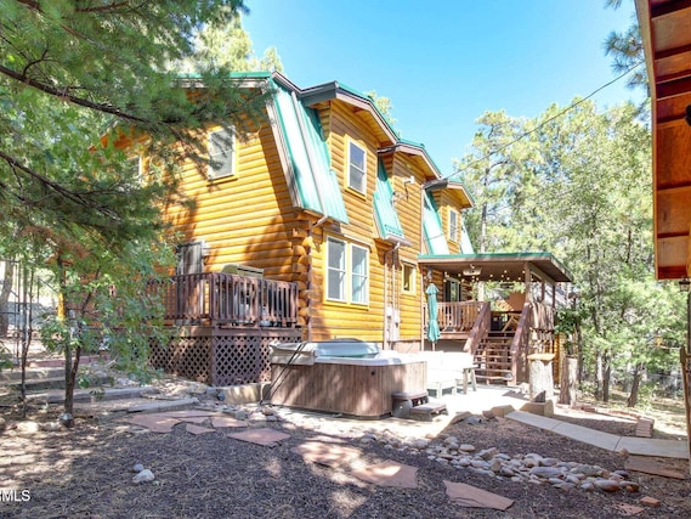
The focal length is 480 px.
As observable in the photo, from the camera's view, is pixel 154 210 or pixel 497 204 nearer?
pixel 154 210

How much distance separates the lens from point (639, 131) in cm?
1104

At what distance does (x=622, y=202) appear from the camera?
51.2 feet

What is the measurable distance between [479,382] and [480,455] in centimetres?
855

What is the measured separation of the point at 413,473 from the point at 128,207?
362 centimetres

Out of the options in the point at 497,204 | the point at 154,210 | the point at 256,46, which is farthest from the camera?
the point at 497,204

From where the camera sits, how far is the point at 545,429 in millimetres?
7120

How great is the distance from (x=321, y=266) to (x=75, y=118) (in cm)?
675

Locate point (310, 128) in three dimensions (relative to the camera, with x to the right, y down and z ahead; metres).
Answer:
(-0.83, -3.10, 11.40)

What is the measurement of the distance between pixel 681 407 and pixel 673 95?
1638cm

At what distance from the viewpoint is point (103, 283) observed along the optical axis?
532 centimetres

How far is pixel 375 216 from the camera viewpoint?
1340cm

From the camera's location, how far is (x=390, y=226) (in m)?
13.8

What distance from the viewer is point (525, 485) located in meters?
4.52

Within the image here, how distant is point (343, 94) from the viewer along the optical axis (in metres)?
11.4

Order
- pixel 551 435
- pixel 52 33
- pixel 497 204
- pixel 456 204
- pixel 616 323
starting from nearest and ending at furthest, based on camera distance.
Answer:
pixel 52 33
pixel 551 435
pixel 616 323
pixel 456 204
pixel 497 204

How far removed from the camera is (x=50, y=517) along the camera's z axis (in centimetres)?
297

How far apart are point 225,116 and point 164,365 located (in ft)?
20.7

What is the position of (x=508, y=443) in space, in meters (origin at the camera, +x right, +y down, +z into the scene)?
(2.09, 2.35, 6.26)

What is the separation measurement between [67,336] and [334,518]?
346 cm

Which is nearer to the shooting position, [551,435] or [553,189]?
[551,435]

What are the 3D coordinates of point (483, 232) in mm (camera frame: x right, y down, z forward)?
(7573, -1466, 26664)

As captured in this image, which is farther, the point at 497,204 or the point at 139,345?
the point at 497,204
